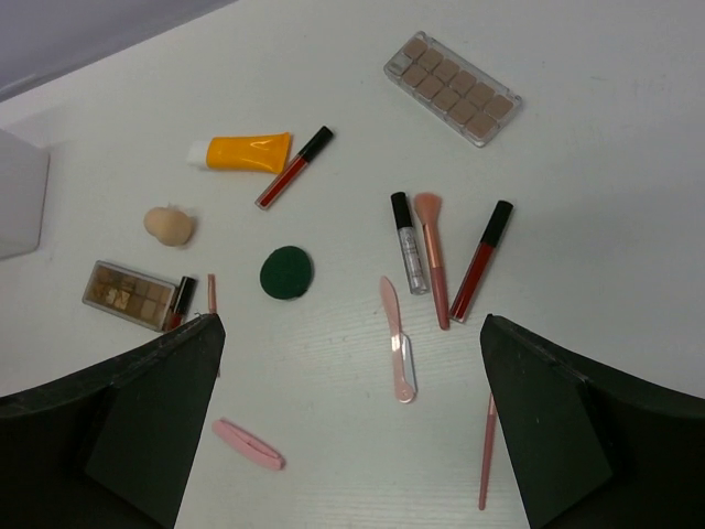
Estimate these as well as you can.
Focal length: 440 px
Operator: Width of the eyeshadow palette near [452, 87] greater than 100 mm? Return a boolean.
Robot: False
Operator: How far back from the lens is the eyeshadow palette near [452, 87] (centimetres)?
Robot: 38.6 cm.
